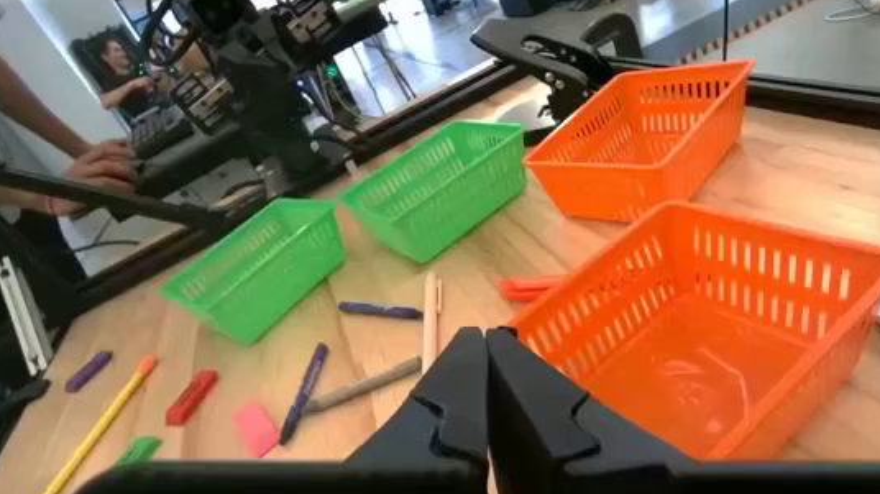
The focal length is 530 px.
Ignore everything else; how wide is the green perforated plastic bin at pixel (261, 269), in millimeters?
153
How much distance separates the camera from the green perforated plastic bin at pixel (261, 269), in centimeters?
44.4
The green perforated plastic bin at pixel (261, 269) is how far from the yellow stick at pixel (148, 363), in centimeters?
15.9
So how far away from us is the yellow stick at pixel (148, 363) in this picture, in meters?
0.493
